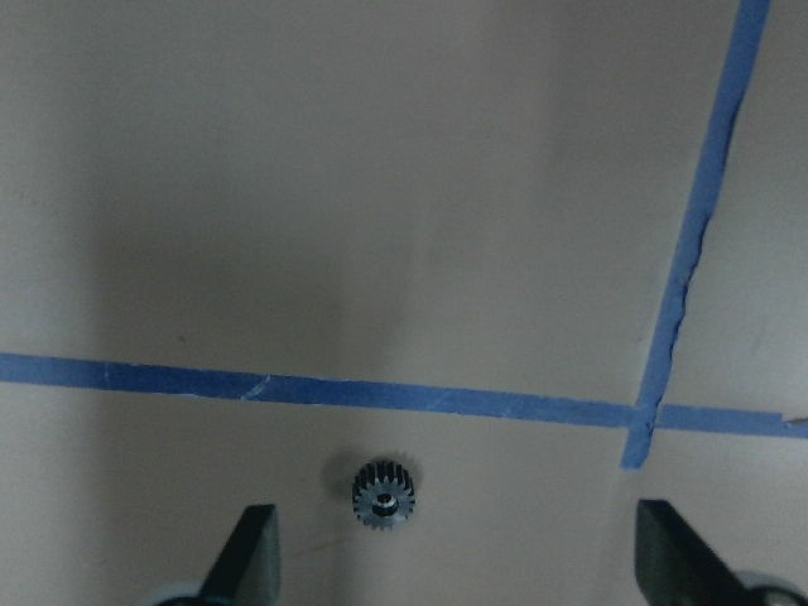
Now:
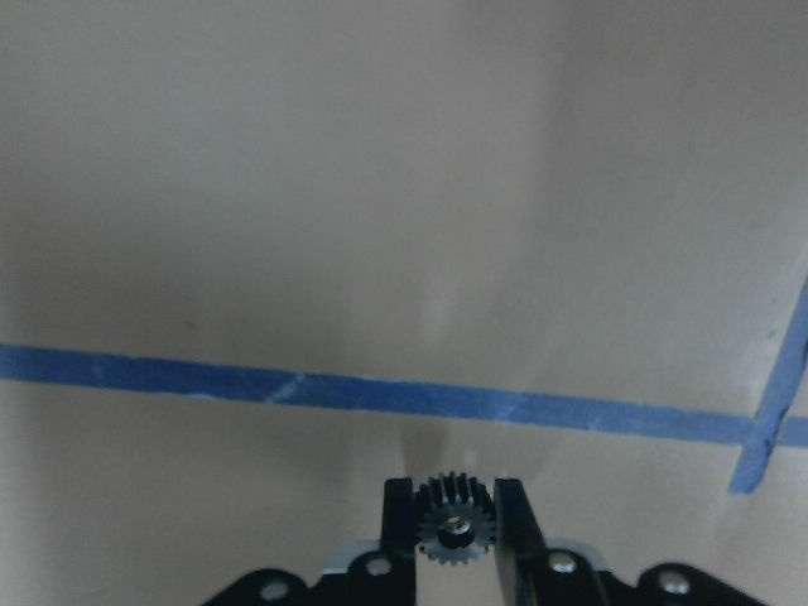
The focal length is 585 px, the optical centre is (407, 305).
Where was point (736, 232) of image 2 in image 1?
[605, 259]
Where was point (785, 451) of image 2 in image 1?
[663, 432]
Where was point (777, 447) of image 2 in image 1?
[656, 429]
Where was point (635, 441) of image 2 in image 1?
[540, 426]
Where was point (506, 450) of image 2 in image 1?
[436, 435]
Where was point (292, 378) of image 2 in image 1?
[261, 379]
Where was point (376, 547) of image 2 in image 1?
on the gripper
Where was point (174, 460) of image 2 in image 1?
[168, 447]
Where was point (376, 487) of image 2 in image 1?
[326, 468]
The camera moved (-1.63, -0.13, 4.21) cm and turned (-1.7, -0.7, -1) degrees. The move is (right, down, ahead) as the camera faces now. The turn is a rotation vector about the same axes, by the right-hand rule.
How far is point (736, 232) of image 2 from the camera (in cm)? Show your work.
Same point in image 1: (605, 259)
Lens distortion: small
Without the rotation = (605, 259) rotated by (1.7, 0.7, 1) degrees = (614, 245)
Parallax in x = 614 - 736 = -122 px
Pixels from centre = 614 - 407 = 207 px
Depth = (focal length * move right - pixels from centre * move ahead) / parallax = (585 * (-1.63) - 207 * 4.21) / (-122) = (-953.55 - 871.47) / (-122) = -1825.02 / (-122) = 15.0 cm
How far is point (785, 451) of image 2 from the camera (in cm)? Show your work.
Same point in image 1: (663, 432)
Lens distortion: small
Without the rotation = (663, 432) rotated by (1.7, 0.7, 1) degrees = (668, 419)
Parallax in x = 668 - 785 = -117 px
Pixels from centre = 668 - 407 = 261 px
Depth = (focal length * move right - pixels from centre * move ahead) / parallax = (585 * (-1.63) - 261 * 4.21) / (-117) = (-953.55 - 1098.81) / (-117) = -2052.36 / (-117) = 17.5 cm
